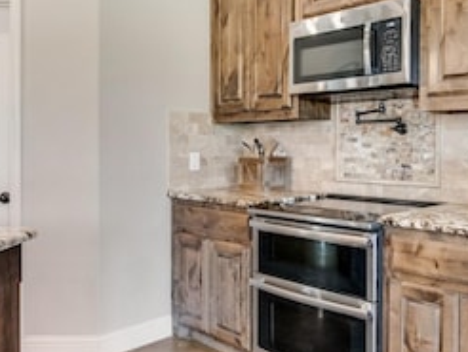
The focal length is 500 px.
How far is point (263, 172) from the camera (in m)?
3.48
